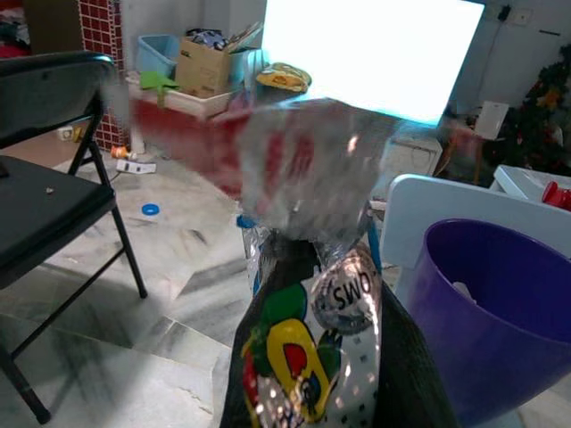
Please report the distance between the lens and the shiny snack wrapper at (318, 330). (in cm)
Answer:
About 5.7 centimeters
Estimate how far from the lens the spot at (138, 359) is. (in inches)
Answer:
About 38.5 inches
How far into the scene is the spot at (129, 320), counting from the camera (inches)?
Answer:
About 42.6 inches
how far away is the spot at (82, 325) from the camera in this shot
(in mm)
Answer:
About 1038 millimeters
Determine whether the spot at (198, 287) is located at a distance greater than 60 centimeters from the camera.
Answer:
Yes
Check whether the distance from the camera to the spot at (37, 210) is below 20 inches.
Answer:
No
